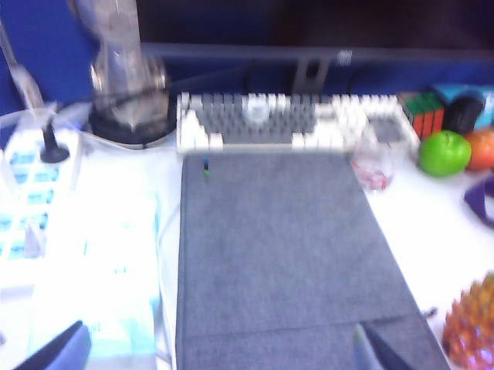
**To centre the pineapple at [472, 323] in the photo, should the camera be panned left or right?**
right

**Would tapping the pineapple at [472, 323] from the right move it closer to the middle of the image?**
yes

